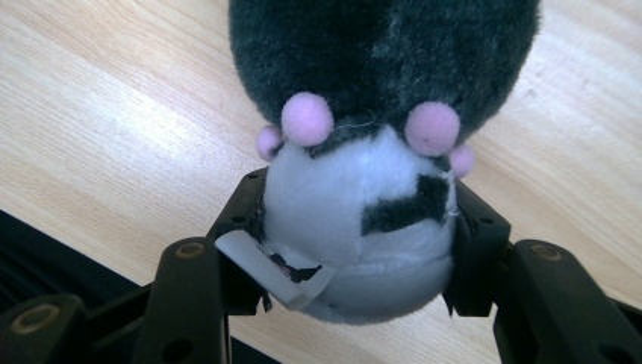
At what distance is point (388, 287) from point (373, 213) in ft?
0.055

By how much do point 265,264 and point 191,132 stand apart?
0.111 m

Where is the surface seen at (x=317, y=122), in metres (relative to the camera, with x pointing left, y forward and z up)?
(0.001, 0.061, 0.011)

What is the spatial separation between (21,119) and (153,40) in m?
0.080

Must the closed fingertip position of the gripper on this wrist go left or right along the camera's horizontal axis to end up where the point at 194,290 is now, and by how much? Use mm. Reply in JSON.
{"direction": "left", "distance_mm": 31}

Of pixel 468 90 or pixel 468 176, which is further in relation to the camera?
pixel 468 176

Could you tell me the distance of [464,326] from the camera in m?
0.169

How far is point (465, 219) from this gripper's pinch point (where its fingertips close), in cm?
4.3

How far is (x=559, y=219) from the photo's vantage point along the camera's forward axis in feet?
0.512

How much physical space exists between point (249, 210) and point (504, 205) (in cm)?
12.9

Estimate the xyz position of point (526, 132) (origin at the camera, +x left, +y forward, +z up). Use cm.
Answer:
(-9.4, 15.0, 2.2)

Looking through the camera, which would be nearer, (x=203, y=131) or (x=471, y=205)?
(x=471, y=205)

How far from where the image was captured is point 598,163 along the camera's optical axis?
0.493ft

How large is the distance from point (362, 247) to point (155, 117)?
13.5 cm

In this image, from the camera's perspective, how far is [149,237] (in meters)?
0.169

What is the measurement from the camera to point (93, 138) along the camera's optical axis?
0.162m

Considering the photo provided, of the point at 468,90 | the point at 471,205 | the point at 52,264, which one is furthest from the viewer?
the point at 52,264

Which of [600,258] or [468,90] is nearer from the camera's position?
[468,90]

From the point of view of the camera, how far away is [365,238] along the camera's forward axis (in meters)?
0.065

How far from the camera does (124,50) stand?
0.153 m

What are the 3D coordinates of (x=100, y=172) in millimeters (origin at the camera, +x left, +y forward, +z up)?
(111, 164, 5)

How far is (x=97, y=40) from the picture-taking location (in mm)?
153

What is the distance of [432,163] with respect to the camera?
6.6 cm

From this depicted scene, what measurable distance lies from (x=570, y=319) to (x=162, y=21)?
0.176 metres

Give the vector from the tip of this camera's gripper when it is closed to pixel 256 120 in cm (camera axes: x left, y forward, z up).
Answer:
(3.9, 4.3, 3.5)

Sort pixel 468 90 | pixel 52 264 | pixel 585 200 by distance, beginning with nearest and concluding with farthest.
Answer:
pixel 468 90, pixel 585 200, pixel 52 264

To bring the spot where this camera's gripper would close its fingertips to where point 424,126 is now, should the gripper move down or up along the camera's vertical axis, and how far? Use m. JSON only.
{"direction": "up", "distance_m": 0.017}
